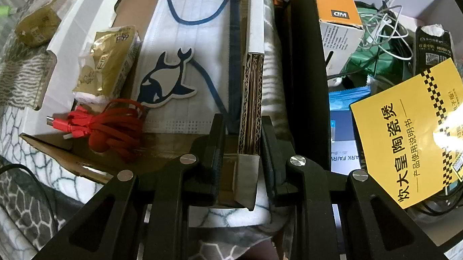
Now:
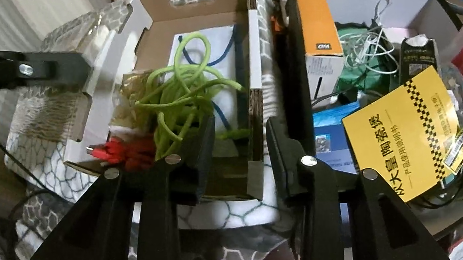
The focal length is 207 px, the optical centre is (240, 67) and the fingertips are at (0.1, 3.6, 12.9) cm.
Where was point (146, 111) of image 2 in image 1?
[114, 75]
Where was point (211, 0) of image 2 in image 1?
out of view
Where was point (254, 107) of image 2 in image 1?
[251, 78]
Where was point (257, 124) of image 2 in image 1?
[253, 98]
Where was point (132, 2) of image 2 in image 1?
out of view
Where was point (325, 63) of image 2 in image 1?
[340, 34]
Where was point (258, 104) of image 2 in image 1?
[256, 74]
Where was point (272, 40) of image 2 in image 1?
[273, 8]
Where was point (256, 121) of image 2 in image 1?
[252, 96]
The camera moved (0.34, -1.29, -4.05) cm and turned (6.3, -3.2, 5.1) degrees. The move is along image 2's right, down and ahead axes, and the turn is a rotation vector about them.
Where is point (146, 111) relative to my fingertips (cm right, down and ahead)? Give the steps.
Same point in image 1: (114, 75)
Lens distortion: too large to triangulate
Estimated depth ≈ 18.7 cm
Right of the camera ≈ -9.3 cm
Down from the camera ≈ 4.4 cm
Offset = (right, down, depth) - fingertips = (-9.3, 4.4, 18.7) - (0.1, 3.6, 12.9) = (-9.4, 0.8, 5.8) cm
Would closing now pinch that exact spot? no
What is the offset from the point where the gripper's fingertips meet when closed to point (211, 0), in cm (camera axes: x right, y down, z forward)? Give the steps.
Same point in image 1: out of view, so can't triangulate
Estimated depth ≈ 28.6 cm
Right of the camera ≈ -4.1 cm
Down from the camera ≈ -9.7 cm
Offset = (right, down, depth) - fingertips = (-4.1, -9.7, 28.6) - (0.1, 3.6, 12.9) = (-4.2, -13.3, 15.7) cm
Would closing now pinch that exact spot? no
